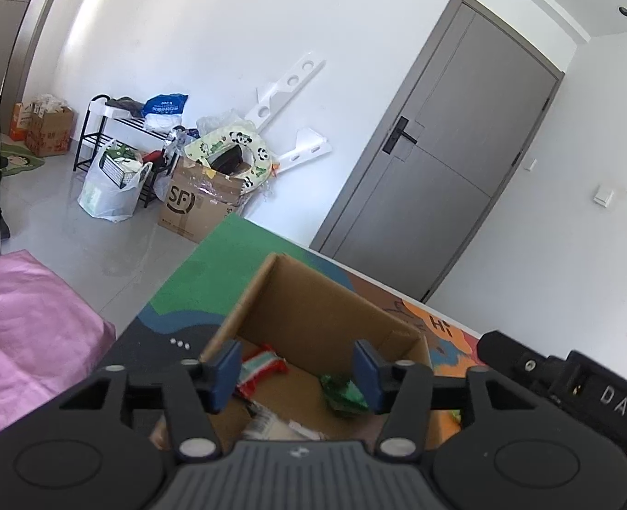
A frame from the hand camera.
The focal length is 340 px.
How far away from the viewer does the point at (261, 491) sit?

46 mm.

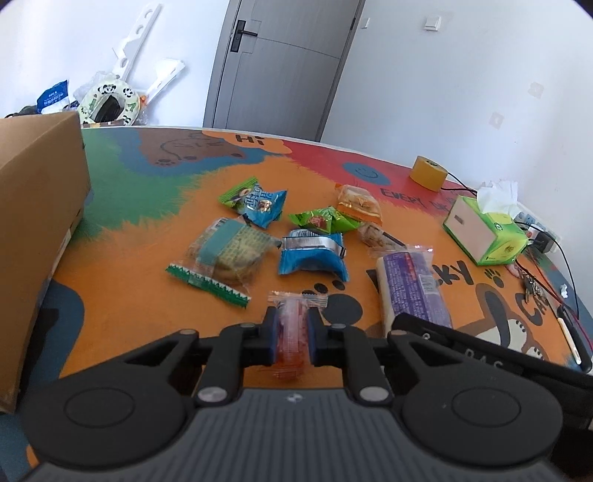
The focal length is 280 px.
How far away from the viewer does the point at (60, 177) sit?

138 mm.

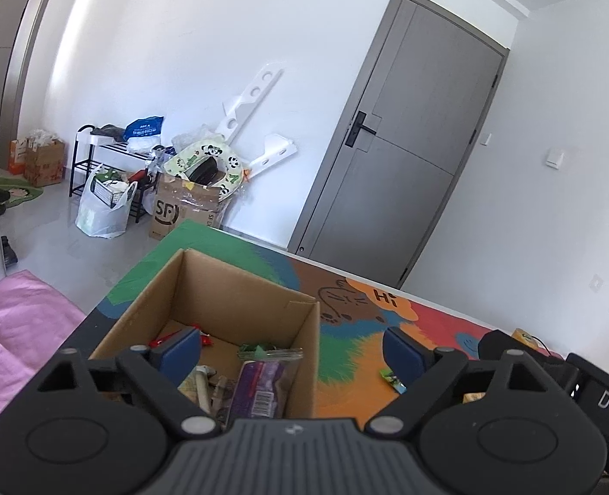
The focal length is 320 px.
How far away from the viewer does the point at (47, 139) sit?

1682 mm.

